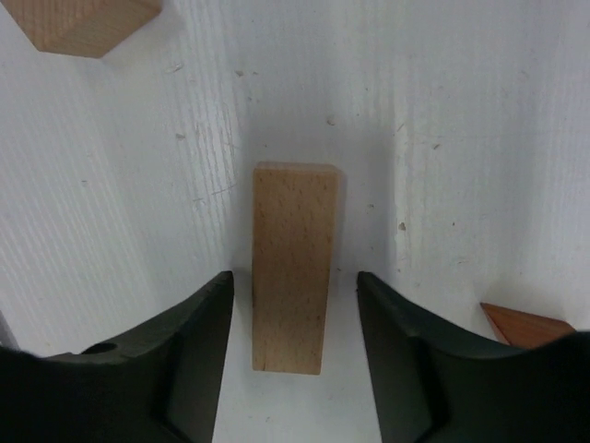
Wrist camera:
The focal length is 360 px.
1. Point to the table.
<460, 138>
2. Where in the image can you see the long block?
<293, 263>
3. wedge visible? True or false?
true
